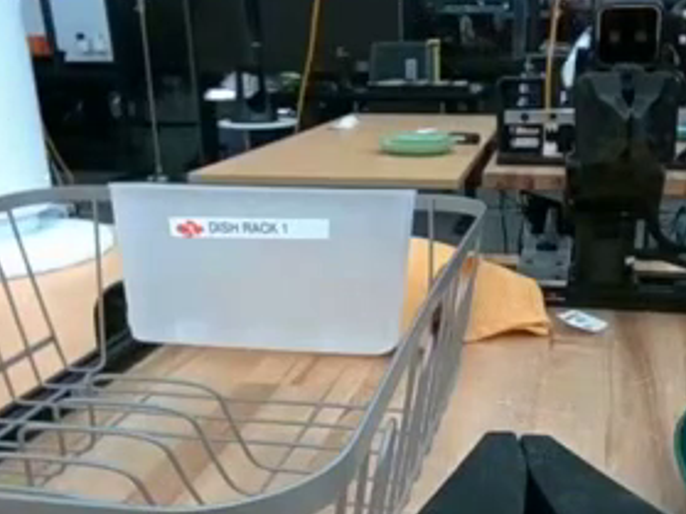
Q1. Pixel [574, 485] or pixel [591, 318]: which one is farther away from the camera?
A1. pixel [591, 318]

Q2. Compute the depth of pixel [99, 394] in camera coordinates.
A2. 49 cm

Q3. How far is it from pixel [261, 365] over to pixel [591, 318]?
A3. 23 cm

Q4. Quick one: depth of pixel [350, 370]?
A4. 50 cm

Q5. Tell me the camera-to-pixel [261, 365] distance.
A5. 51 cm

